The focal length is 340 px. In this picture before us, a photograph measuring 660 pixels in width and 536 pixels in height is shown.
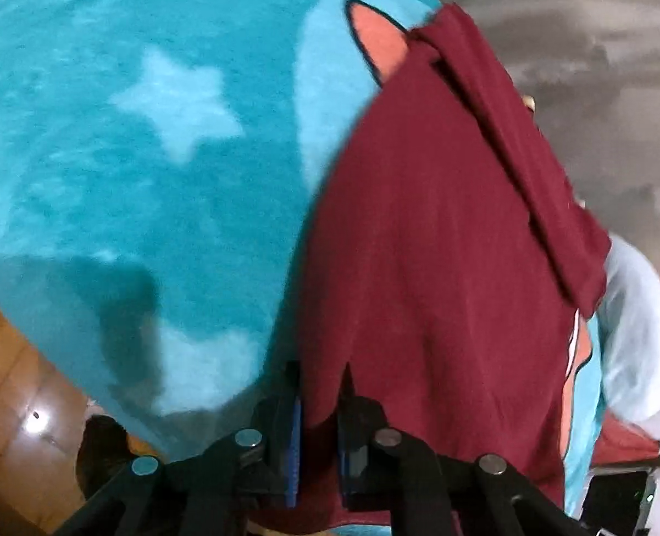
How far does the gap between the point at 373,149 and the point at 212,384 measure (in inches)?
4.98

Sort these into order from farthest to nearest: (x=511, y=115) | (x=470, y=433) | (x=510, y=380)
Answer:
1. (x=511, y=115)
2. (x=510, y=380)
3. (x=470, y=433)

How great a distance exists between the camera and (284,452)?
0.07 metres

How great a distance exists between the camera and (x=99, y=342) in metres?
0.09

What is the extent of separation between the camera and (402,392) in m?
0.15

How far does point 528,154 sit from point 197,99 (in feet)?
0.96

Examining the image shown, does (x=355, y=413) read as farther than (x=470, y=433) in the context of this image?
No

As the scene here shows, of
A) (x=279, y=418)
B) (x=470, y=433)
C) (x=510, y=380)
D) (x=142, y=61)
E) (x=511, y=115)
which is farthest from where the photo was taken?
(x=511, y=115)

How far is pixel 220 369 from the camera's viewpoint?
10.7cm

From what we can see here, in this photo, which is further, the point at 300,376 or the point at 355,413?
the point at 300,376

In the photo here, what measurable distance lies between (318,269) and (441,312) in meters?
0.07

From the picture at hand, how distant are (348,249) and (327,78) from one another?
4.10 inches

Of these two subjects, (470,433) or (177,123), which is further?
(470,433)

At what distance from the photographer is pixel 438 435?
0.15 metres

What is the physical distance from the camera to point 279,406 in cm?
9.1

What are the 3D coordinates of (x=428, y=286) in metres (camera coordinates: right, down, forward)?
(0.049, 0.009, 0.162)

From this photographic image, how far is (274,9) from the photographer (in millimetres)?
154

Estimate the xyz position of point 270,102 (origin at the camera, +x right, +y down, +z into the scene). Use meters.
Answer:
(-0.027, -0.076, 0.140)

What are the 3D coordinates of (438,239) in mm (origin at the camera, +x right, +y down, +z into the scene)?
(59, -16, 176)

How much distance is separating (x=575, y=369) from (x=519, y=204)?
274 mm

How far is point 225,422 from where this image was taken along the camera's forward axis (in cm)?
10.4

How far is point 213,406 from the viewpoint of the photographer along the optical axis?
0.10m

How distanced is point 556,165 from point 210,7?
400mm
